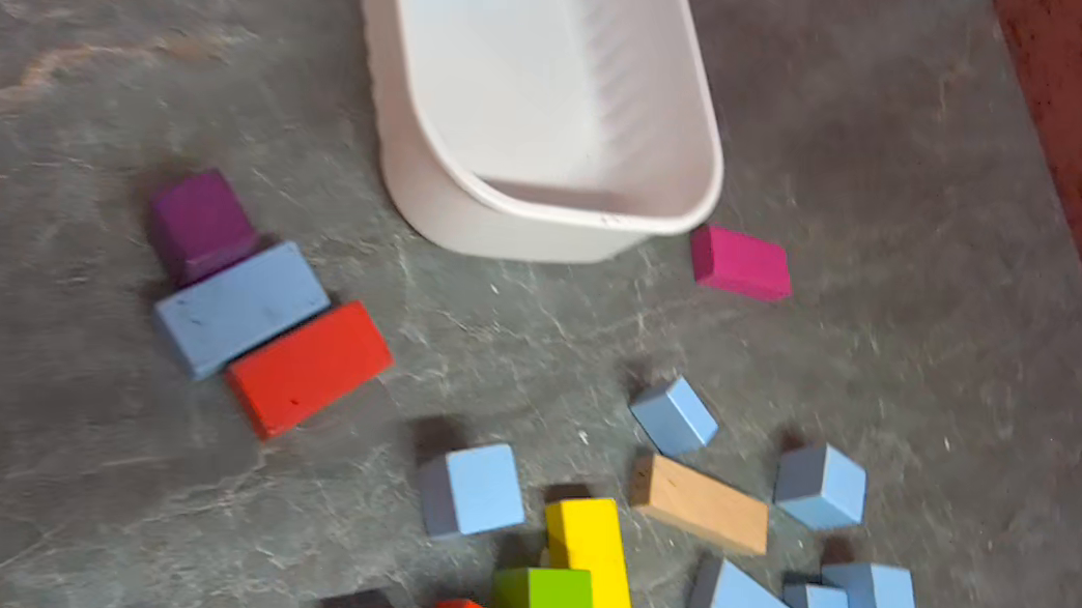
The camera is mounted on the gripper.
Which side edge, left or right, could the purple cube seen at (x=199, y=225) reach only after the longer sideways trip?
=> right
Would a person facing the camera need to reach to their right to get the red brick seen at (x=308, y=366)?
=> yes
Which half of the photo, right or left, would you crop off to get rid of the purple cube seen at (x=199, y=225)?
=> left
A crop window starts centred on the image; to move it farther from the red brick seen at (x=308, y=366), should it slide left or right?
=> right
